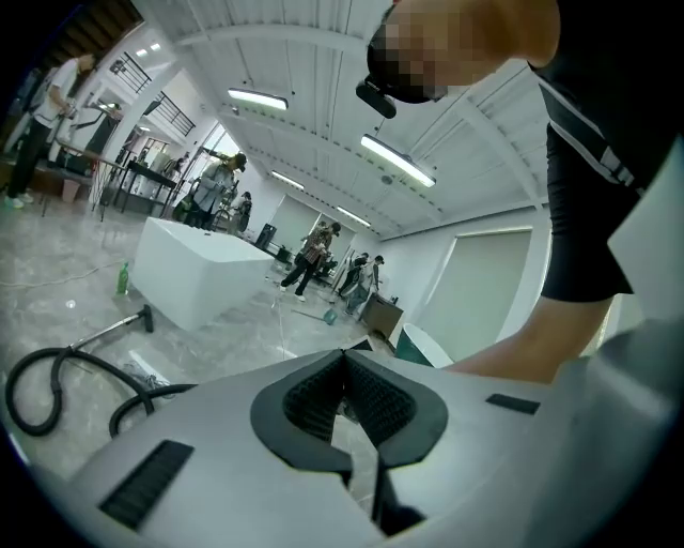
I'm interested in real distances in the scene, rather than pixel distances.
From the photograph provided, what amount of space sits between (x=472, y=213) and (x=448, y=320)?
1.863 meters

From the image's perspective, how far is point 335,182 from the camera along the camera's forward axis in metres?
4.197

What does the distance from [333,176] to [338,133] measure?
1.601 metres

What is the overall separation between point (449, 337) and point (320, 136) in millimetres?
4116

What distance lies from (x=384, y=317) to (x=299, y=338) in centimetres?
188.4

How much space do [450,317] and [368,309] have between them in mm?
1771

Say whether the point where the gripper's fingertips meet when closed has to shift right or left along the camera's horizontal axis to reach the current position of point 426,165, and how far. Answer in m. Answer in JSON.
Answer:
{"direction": "right", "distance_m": 1.299}

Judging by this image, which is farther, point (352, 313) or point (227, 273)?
point (352, 313)

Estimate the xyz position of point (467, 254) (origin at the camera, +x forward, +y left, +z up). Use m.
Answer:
(2.390, -2.174, 0.325)

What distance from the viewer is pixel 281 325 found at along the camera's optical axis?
5.791ft

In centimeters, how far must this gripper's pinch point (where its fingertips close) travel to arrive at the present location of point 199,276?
118.3

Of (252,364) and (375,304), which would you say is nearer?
(252,364)

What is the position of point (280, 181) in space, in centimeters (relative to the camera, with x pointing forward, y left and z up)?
(480.4, 206.7, 306.7)

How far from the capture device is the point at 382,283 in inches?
174.40

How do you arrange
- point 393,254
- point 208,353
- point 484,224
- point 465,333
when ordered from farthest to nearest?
point 393,254
point 484,224
point 465,333
point 208,353

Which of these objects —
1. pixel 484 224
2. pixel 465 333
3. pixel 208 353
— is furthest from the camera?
pixel 484 224

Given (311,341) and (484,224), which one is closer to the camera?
(311,341)

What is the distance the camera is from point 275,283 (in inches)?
124.99

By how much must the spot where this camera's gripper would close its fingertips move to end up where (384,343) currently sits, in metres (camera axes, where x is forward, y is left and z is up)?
(2.853, -0.811, -1.320)

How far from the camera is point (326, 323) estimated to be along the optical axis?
8.426ft

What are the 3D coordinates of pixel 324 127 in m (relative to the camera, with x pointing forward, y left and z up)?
(2.260, 0.313, 2.538)

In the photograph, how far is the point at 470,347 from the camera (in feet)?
5.517

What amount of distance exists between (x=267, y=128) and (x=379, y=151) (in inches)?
114.16

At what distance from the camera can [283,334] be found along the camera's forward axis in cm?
161.7

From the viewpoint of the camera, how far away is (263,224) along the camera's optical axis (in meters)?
5.041

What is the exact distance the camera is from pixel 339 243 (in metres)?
5.344

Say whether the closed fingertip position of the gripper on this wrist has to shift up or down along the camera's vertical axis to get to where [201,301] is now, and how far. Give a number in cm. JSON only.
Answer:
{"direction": "down", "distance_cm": 14.6}
